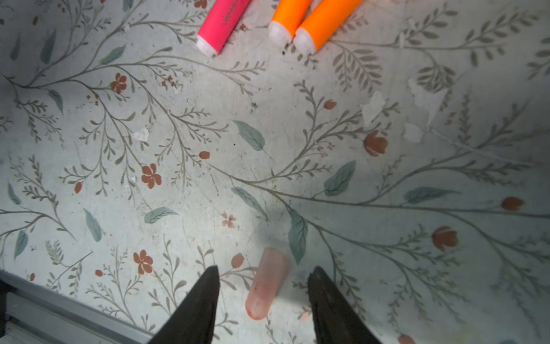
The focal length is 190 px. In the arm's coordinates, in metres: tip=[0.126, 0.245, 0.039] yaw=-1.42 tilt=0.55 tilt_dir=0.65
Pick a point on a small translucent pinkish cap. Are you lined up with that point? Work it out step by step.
Small translucent pinkish cap: at (266, 283)
Spot straight below the gripper: (276, 253)
Offset right in the picture ≈ -0.006 m
Offset up in the picture ≈ -0.017 m
Picture right, in the arm's axes = (cos(yaw), sin(yaw)) = (cos(-1.42), sin(-1.42)) = (0.150, -0.989)
Picture up, in the arm's axes = (-sin(yaw), cos(yaw)) = (0.989, 0.150)
Move = offset right × picture right + offset up × picture up = -0.006 × (0.150, -0.989) + (-0.017) × (0.989, 0.150) = (-0.018, 0.003) m
Goal = tip + move = (0.126, 0.245) + (-0.018, 0.003) = (0.108, 0.248) m
Distance to move = √((-0.018)² + 0.003²) = 0.018 m
Lined up (within 0.02 m)? 0.018 < 0.02, so yes
